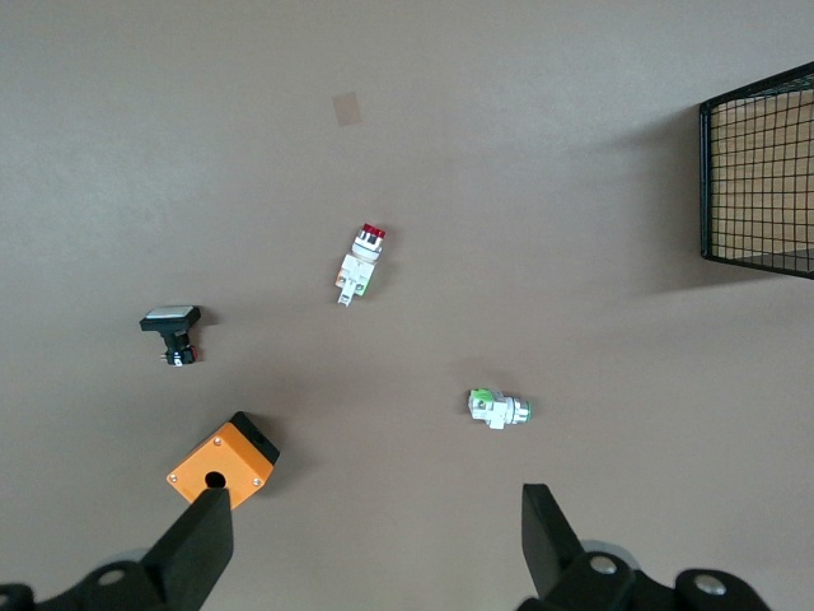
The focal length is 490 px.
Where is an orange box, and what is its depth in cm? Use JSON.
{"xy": [235, 458], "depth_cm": 49.6}
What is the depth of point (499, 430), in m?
0.557
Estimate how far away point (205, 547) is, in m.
0.130
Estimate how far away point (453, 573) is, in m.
0.601
